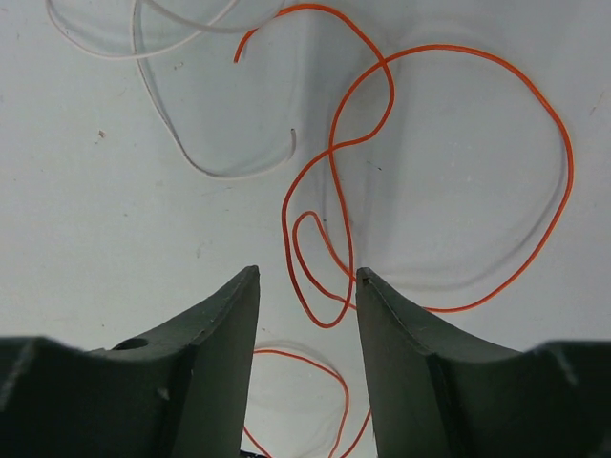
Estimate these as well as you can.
The camera sees the spot at pixel <568, 251> at a depth of 17.6cm.
Along the camera's viewing axis, the spot at pixel <307, 333> is 23.3cm out.
From where the picture was taken, the spot at pixel <106, 189> is about 21.4cm away.
From the viewpoint of this photo, the spot at pixel <186, 19> is 16.4cm away.
